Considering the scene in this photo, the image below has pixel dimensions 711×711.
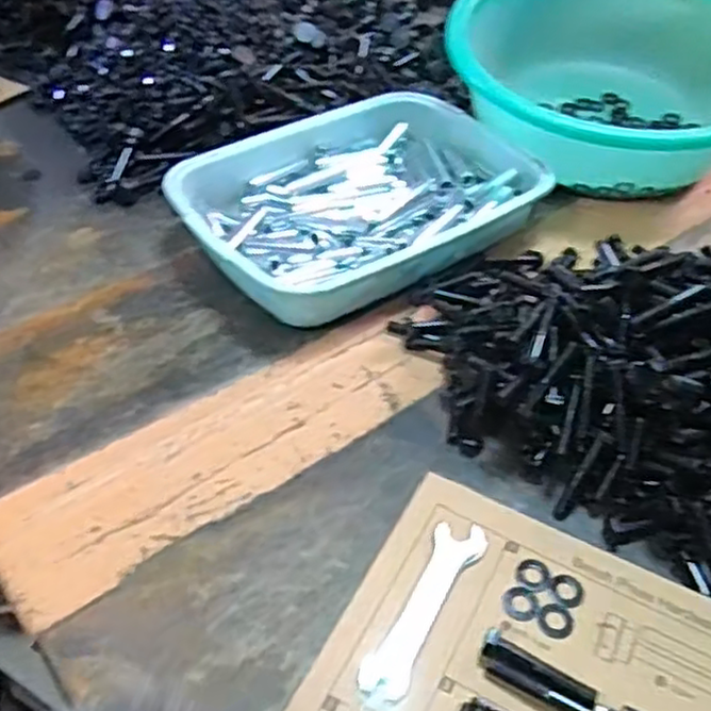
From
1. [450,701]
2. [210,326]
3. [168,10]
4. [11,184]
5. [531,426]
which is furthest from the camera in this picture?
[168,10]

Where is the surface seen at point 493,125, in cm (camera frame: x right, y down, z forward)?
(14.2, -23.8, 78.4)

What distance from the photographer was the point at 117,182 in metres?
0.792

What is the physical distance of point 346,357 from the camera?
2.023ft

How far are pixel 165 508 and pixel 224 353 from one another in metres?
0.155

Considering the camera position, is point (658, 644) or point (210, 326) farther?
point (210, 326)

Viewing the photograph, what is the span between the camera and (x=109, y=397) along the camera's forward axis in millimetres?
586

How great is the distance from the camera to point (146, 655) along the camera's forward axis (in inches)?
17.07

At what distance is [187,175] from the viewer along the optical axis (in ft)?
2.341

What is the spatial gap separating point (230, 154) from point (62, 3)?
1.800 feet

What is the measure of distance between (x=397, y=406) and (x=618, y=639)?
9.07 inches

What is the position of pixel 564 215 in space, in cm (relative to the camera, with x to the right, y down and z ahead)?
(21.4, -14.3, 77.6)

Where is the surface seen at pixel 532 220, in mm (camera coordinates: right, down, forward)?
(180, -137, 771)

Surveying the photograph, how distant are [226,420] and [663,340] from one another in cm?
31.4

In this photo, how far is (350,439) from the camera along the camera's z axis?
1.812 ft

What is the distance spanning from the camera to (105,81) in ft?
3.083

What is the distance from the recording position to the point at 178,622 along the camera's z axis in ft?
1.474

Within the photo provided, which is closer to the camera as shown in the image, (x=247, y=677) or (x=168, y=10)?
(x=247, y=677)

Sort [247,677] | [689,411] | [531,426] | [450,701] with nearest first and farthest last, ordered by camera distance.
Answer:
[450,701]
[247,677]
[689,411]
[531,426]

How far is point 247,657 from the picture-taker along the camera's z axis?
43.4 centimetres

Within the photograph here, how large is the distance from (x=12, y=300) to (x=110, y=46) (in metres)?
0.459

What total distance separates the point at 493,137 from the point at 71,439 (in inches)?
19.86
